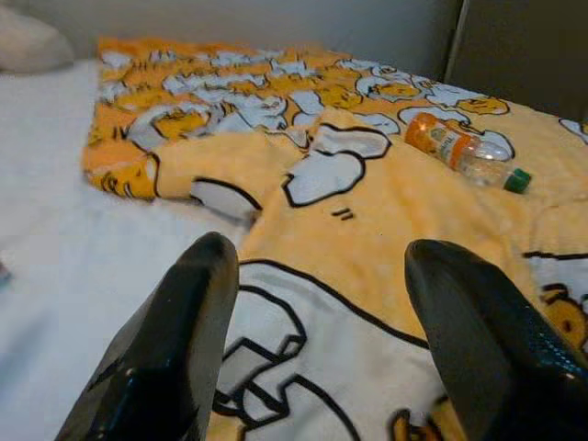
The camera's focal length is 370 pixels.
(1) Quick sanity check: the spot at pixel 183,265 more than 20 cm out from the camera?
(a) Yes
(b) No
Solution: (b)
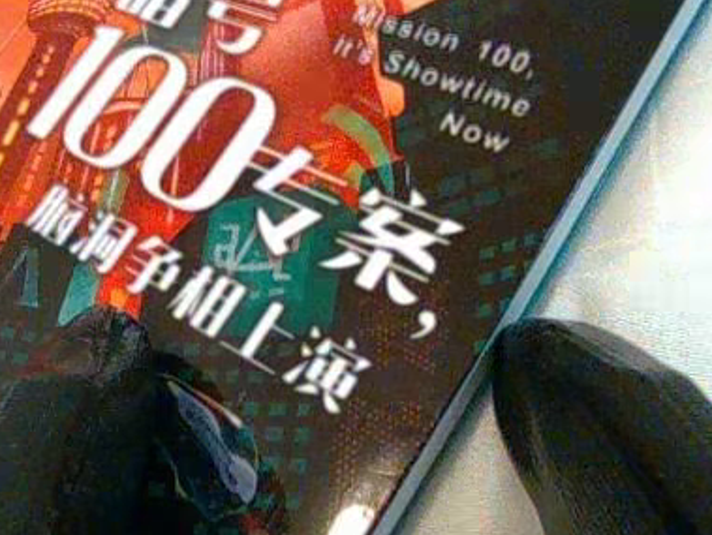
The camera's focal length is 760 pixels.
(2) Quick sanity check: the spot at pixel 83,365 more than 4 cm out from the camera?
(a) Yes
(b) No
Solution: (a)
